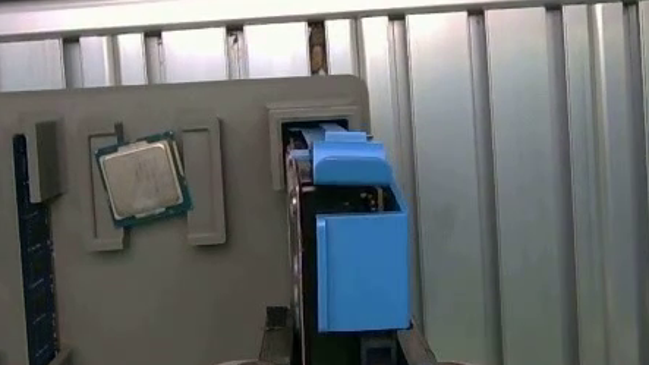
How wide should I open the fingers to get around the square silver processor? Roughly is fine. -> 3 cm
